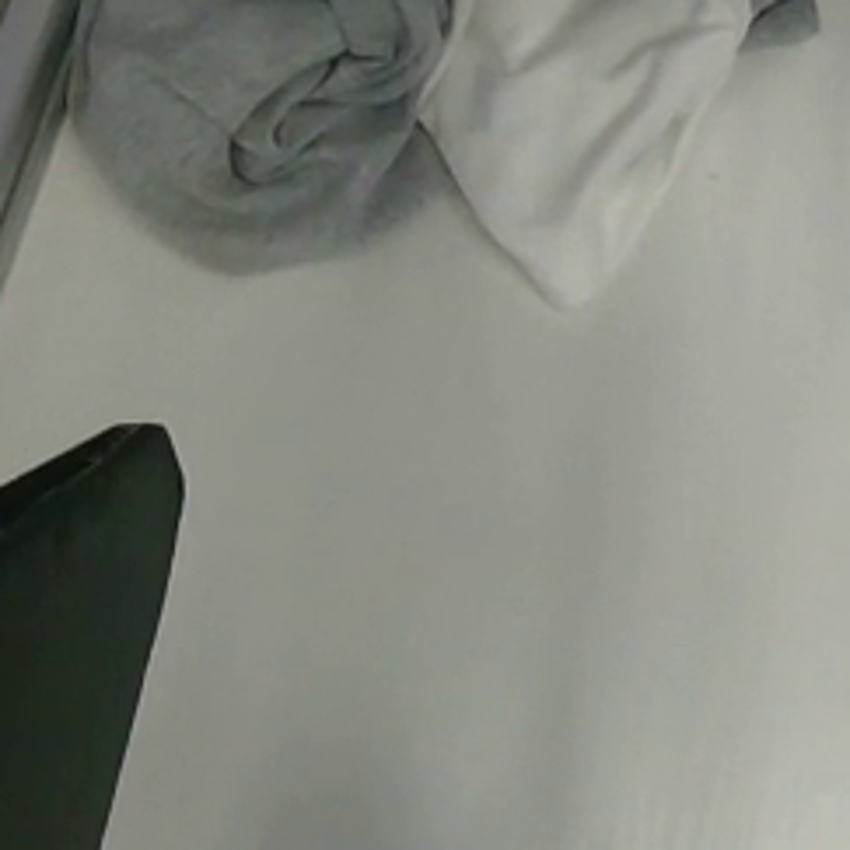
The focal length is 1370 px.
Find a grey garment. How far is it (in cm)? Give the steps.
Position in the image: (243, 103)
Edges: (84, 134), (438, 46)
Apparent size = √((438 - 84)² + (134 - 46)²) = 365 px
True size ≈ 11.9 cm
Depth = focal length · true size / apparent size = 1370 · 11.9 / 365 = 44.7 cm
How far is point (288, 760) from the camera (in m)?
0.407
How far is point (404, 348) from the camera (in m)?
0.456
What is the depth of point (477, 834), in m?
0.405
